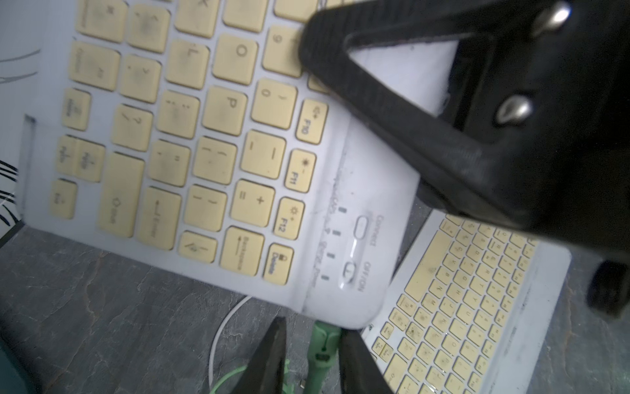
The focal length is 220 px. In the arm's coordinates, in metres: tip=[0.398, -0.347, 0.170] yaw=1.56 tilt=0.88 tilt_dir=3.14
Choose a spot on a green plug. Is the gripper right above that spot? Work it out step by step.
Green plug: pixel (322, 355)
Going straight down, the gripper lands at: (313, 323)
Gap right in the image ≈ 0.003 m
Gap up in the image ≈ -0.010 m
Image right, in the arm's axes = (cos(yaw), sin(yaw)) = (cos(1.56), sin(1.56)) = (0.011, 1.000)
Image up, in the arm's axes = (-sin(yaw), cos(yaw)) = (-1.000, 0.011)
Move = gap right * image right + gap up * image up = 0.003 * (0.011, 1.000) + (-0.010) * (-1.000, 0.011) = (0.010, 0.003) m
New position = tip + move = (0.398, -0.347) + (0.010, 0.003) = (0.408, -0.344) m
Distance to move = sqrt(0.010^2 + 0.003^2) = 0.010 m
Lined up (within 0.02 m)? 0.010 < 0.02, so yes
